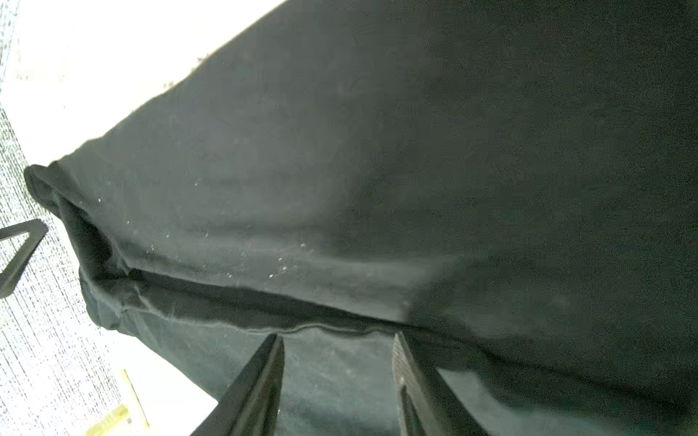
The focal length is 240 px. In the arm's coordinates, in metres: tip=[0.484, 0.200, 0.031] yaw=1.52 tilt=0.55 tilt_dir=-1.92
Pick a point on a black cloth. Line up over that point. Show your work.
Black cloth: pixel (430, 168)
Spot straight below the gripper: (365, 318)
Gap right in the picture ≈ 0.021 m
Gap up in the picture ≈ 0.066 m
Picture right, in the arm's axes = (cos(yaw), sin(yaw)) = (cos(1.52), sin(1.52)) = (0.051, 0.999)
Picture up, in the arm's axes = (-sin(yaw), cos(yaw)) = (-0.999, 0.051)
Move = gap right × picture right + gap up × picture up = 0.021 × (0.051, 0.999) + 0.066 × (-0.999, 0.051) = (-0.065, 0.024) m
Target = tip + move = (0.484, 0.200) + (-0.065, 0.024) = (0.419, 0.224) m
Length of the move = √((-0.065)² + 0.024²) = 0.069 m
Lined up already (within 0.02 m)? 0.069 ≥ 0.02, so no
